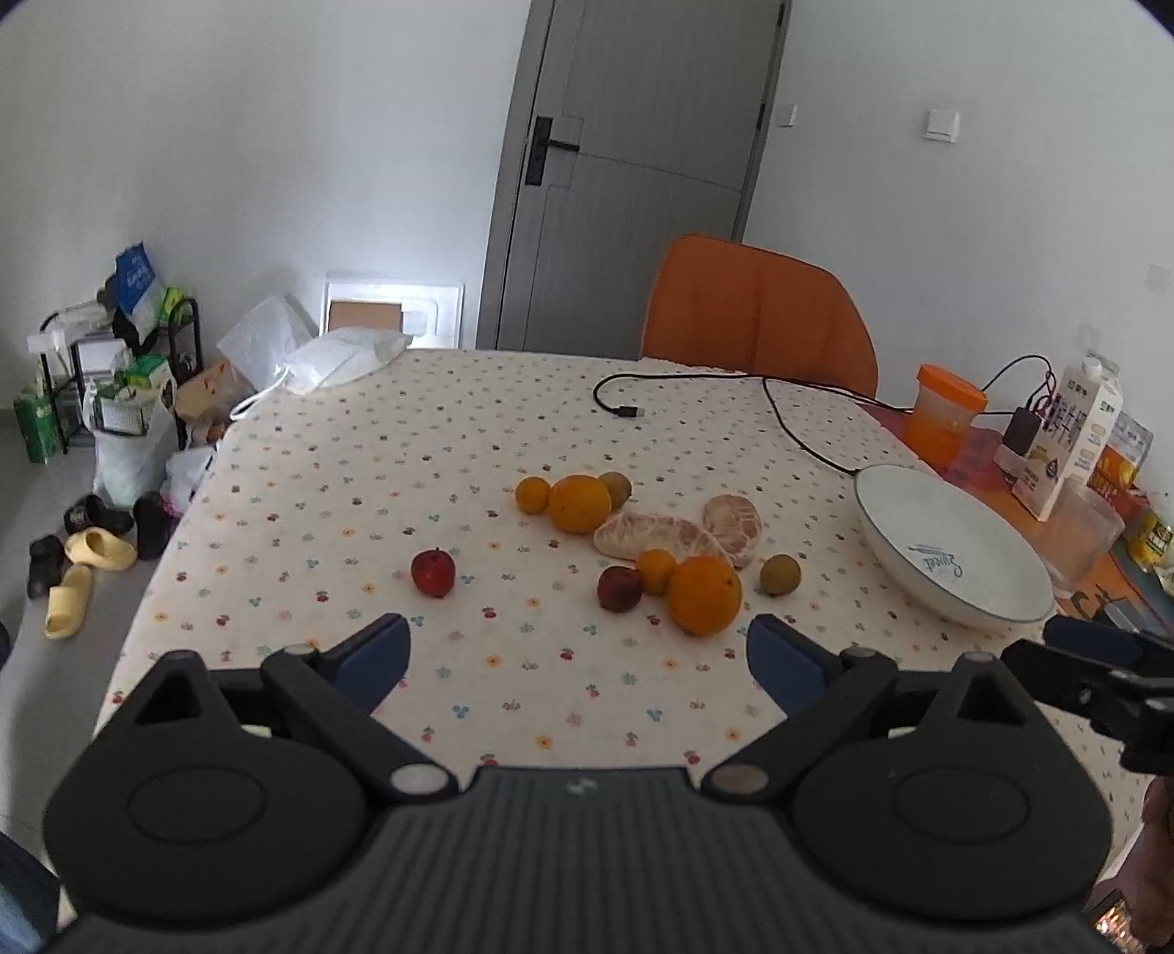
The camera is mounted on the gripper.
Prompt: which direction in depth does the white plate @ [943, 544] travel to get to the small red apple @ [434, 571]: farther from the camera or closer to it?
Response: closer

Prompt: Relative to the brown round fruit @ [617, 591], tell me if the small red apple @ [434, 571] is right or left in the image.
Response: left

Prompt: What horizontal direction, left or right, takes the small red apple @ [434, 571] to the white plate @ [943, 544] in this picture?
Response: right

